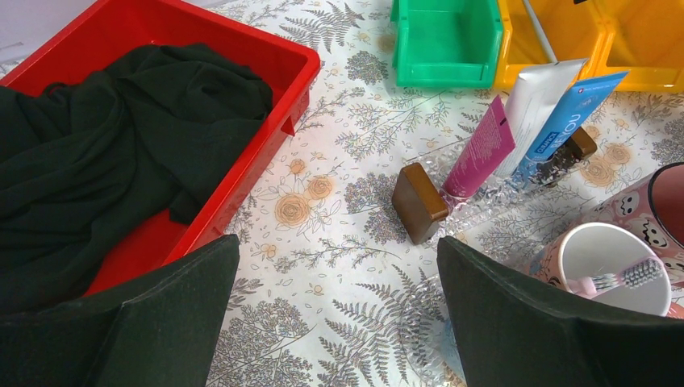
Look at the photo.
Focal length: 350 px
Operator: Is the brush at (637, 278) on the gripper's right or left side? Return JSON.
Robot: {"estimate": "right"}
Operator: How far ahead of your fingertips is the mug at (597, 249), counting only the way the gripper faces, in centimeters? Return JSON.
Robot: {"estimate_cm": 7}
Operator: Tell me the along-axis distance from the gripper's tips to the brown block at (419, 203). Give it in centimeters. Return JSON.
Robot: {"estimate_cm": 12}
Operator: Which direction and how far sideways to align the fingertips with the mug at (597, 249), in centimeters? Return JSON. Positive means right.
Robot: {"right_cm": 22}
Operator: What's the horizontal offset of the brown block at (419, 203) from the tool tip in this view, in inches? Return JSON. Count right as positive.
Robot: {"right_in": 3}
